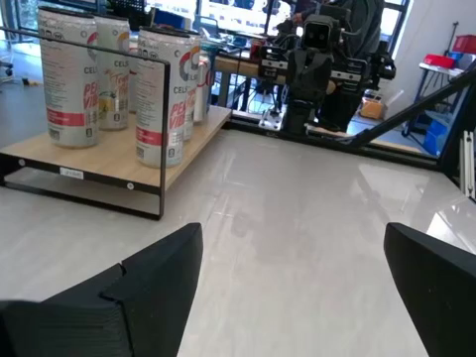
<question>What horizontal-and-vertical displacement aligns the gripper with the red-and-white can at column 164, row 44?</question>
<answer>11.6 cm to the left, 7.7 cm up</answer>
<question>How far should I advance the hand so its fingertips are level with the red-and-white can at column 164, row 44?</question>
<answer>26.6 cm</answer>
